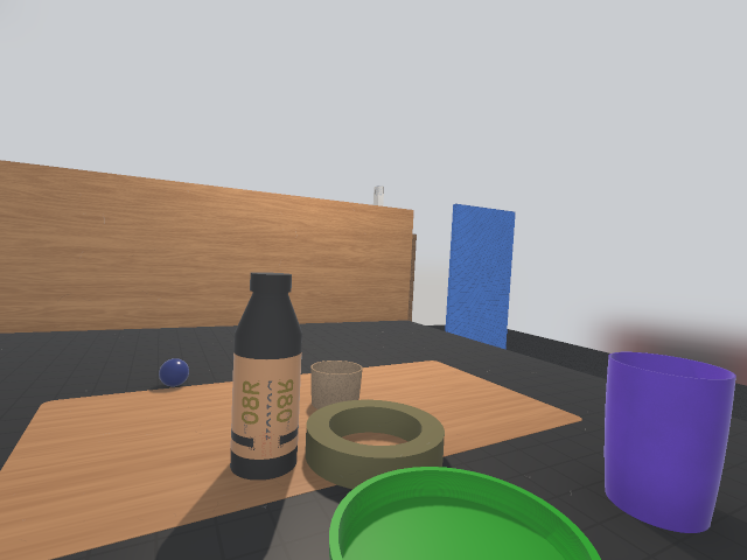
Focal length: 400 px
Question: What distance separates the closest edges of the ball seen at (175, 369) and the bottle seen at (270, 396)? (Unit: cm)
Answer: 17.7 centimetres

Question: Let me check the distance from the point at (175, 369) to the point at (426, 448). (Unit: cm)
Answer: 30.6 centimetres

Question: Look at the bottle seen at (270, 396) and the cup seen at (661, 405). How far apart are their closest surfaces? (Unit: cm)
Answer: 22.0 centimetres

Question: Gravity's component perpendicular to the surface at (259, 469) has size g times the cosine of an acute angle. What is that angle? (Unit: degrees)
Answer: 90°

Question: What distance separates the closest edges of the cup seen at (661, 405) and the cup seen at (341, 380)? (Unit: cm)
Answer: 22.4 centimetres

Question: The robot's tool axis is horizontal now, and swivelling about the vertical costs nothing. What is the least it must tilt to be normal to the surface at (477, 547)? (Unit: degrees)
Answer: 90°

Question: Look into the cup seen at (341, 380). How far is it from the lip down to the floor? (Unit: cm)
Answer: 3.7 centimetres

